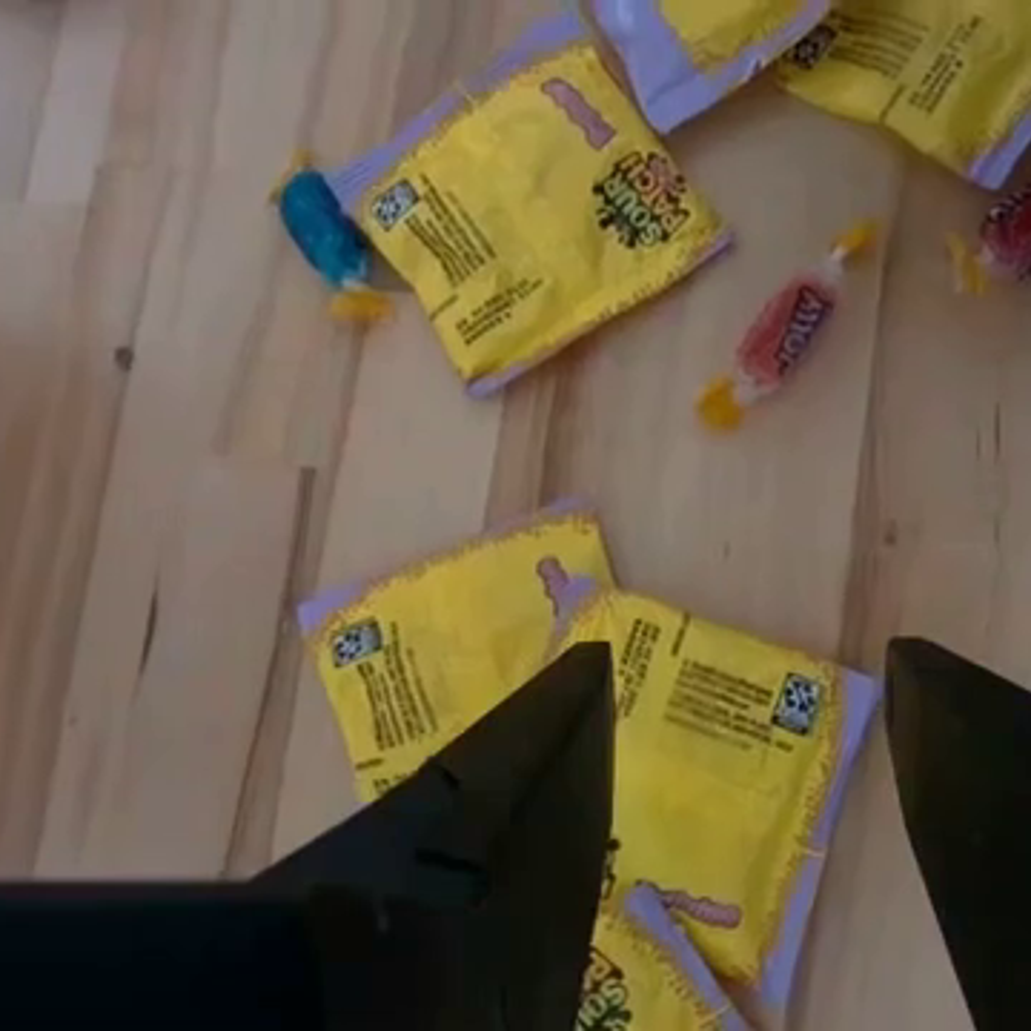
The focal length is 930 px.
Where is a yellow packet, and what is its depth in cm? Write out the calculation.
Pixel: (522, 204)
Edges: (413, 287), (645, 125)
Size in the image = sqrt((645 - 413)^2 + (287 - 125)^2) = 283 px
True size ≈ 7.3 cm
Depth = focal length * true size / size in the image = 930 * 7.3 / 283 = 24.0 cm
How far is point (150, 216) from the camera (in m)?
0.268
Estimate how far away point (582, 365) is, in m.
0.241
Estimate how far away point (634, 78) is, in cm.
23.4
